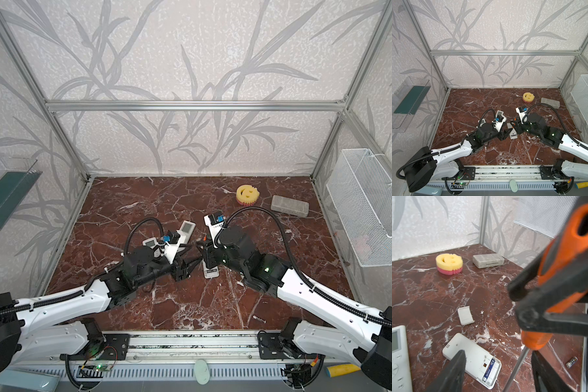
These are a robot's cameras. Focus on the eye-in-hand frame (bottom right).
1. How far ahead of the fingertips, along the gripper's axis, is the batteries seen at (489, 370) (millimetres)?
80
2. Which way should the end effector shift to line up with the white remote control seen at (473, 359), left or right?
left
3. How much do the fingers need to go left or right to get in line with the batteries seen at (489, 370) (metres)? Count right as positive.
-0.019
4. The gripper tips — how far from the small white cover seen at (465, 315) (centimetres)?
25.1
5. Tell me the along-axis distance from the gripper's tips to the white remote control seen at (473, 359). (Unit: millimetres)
94
